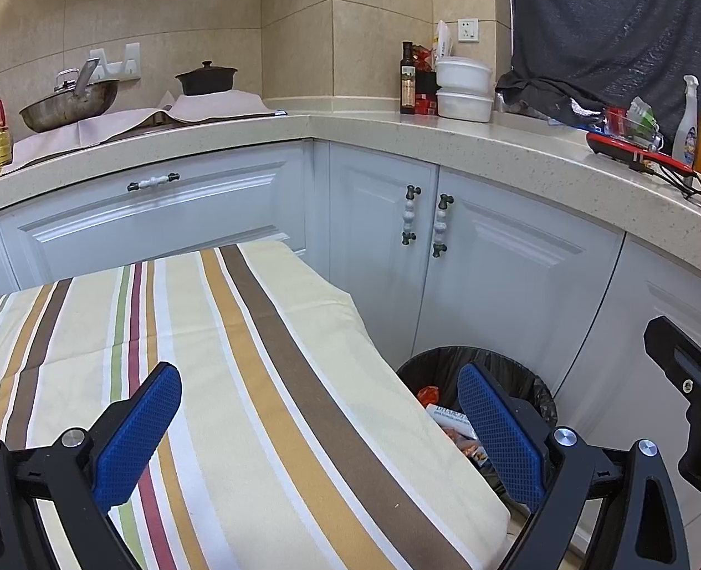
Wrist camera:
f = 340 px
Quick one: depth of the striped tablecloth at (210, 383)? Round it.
approximately 28 cm
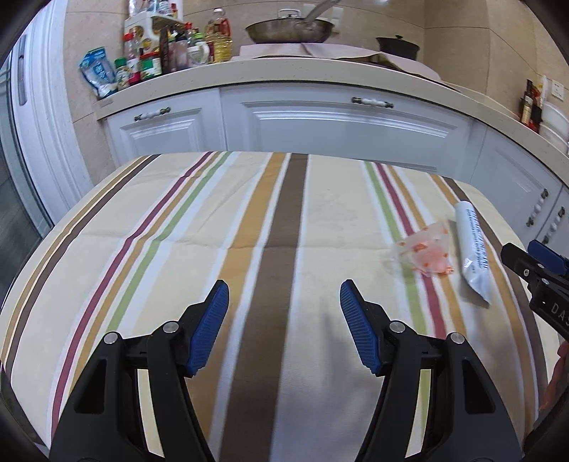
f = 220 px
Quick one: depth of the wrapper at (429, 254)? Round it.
approximately 15 cm
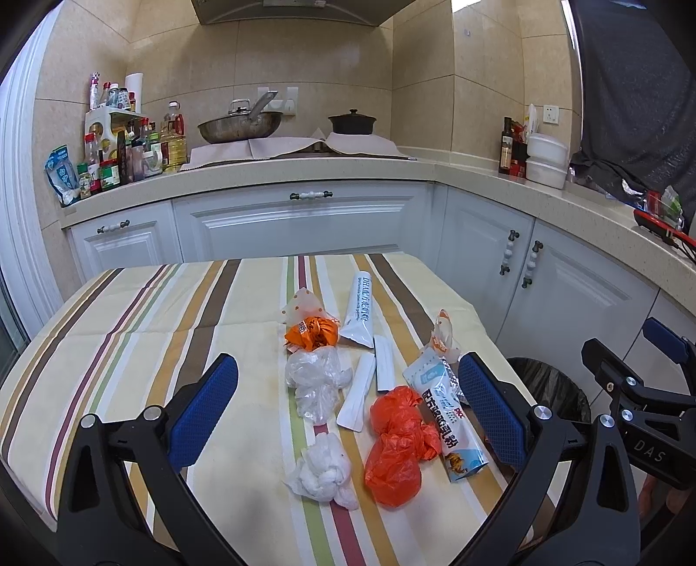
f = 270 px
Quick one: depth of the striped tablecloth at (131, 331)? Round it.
approximately 29 cm
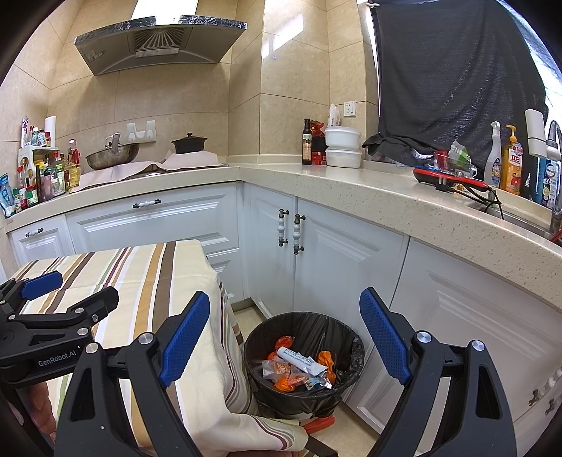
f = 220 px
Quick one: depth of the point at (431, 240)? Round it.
approximately 27 cm
